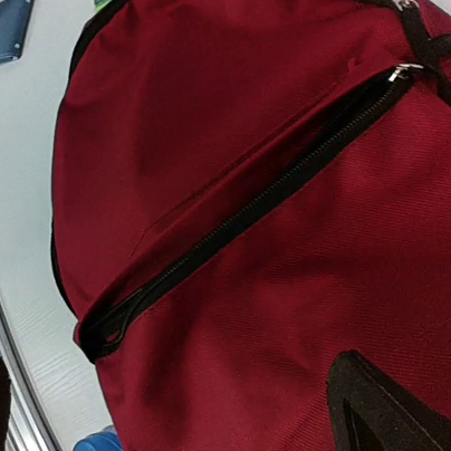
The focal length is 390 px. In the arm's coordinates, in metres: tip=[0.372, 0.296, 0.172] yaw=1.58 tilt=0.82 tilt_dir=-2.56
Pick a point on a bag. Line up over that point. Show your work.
Bag: pixel (295, 157)
Going straight down, the gripper lands at: (258, 331)
Gap right in the picture ≈ 0.018 m
Gap up in the picture ≈ 0.074 m
Picture right, in the arm's axes = (cos(yaw), sin(yaw)) = (cos(1.58), sin(1.58)) = (-0.009, 1.000)
Picture up, in the arm's axes = (-sin(yaw), cos(yaw)) = (-1.000, -0.009)
Move = gap right × picture right + gap up × picture up = 0.018 × (-0.009, 1.000) + 0.074 × (-1.000, -0.009) = (-0.074, 0.017) m
Goal = tip + move = (0.372, 0.296) + (-0.074, 0.017) = (0.298, 0.313) m
Distance to move = √((-0.074)² + 0.017²) = 0.076 m
Already lined up (within 0.02 m)? 0.076 ≥ 0.02, so no
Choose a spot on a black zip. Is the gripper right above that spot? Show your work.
Black zip: pixel (104, 328)
Going straight down, the gripper lands at: (258, 331)
Gap right in the picture ≈ -0.074 m
Gap up in the picture ≈ -0.002 m
Picture right, in the arm's axes = (cos(yaw), sin(yaw)) = (cos(1.58), sin(1.58)) = (-0.009, 1.000)
Picture up, in the arm's axes = (-sin(yaw), cos(yaw)) = (-1.000, -0.009)
Move = gap right × picture right + gap up × picture up = -0.074 × (-0.009, 1.000) + (-0.002) × (-1.000, -0.009) = (0.003, -0.074) m
Goal = tip + move = (0.372, 0.296) + (0.003, -0.074) = (0.375, 0.222) m
Distance to move = √(0.003² + (-0.074)²) = 0.074 m
Lined up (within 0.02 m)? 0.074 ≥ 0.02, so no
